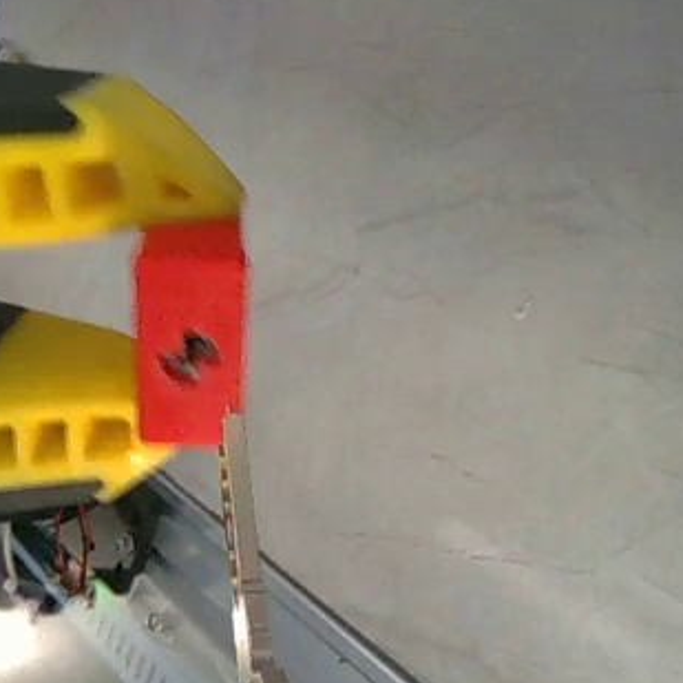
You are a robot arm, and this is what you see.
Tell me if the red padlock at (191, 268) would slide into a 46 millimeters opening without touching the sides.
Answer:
Yep.
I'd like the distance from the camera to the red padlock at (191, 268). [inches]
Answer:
The camera is 6 inches from the red padlock at (191, 268).
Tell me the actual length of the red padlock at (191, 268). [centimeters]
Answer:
Somewhere around 4 centimeters.
